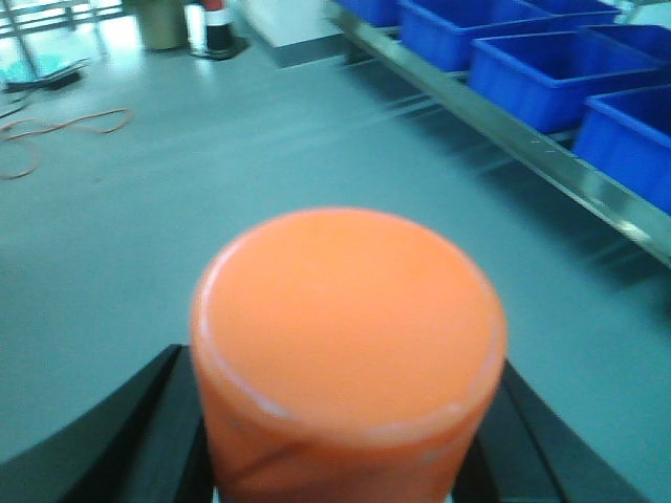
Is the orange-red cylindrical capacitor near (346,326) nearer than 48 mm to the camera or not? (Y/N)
N
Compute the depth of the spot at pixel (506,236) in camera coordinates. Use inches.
About 66.0 in
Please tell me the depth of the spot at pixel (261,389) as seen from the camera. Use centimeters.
About 7.7 cm
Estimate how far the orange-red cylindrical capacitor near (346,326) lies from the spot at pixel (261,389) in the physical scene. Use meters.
About 0.017 m
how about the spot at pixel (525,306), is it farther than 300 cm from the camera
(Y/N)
N
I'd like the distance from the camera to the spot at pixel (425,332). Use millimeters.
About 85 mm
